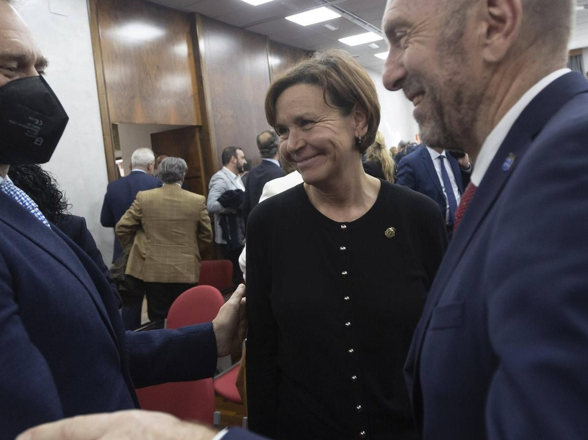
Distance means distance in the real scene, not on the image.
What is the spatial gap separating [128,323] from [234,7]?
14.6 ft

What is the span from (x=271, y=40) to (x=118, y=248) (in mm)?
4920

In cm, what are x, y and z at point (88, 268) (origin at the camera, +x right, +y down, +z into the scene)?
(-41, 9, 104)

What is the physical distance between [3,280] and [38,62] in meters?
0.56

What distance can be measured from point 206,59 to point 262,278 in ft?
20.2

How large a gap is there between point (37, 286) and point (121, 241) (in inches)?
155

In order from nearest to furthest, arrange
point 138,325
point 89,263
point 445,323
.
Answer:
point 445,323 < point 89,263 < point 138,325

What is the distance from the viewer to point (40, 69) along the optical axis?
3.56 ft

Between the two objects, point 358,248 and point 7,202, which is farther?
point 358,248

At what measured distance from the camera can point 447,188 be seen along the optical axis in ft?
10.7

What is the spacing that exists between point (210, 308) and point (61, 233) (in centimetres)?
157

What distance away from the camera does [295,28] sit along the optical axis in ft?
27.2

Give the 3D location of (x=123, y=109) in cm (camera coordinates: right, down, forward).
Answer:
(-194, -127, 575)

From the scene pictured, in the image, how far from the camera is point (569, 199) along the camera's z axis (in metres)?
0.50

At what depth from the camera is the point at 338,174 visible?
61.5 inches

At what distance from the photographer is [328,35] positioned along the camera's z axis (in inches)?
352

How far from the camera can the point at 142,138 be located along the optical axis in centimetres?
850

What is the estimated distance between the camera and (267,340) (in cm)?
156

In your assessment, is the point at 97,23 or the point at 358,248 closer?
the point at 358,248

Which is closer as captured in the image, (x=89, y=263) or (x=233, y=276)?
(x=89, y=263)

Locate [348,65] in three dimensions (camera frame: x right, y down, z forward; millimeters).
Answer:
(178, -511, 1658)

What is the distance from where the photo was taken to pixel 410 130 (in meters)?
15.1

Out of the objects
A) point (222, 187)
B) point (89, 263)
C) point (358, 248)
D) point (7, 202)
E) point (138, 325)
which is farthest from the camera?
point (222, 187)
